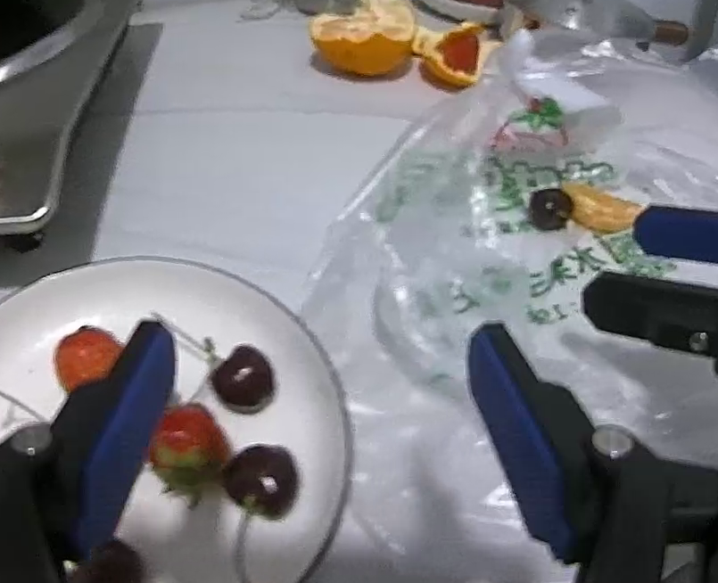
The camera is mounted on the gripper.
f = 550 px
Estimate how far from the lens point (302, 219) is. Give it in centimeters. Approx. 32.5 centimeters
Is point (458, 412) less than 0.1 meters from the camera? No
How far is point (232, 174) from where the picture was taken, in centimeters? Approx. 35.3 centimeters
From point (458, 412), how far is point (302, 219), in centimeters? Approx. 15.3 centimeters
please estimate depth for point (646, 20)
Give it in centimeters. Approx. 44.9 centimeters
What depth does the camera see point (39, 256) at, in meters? Approx. 0.290 meters
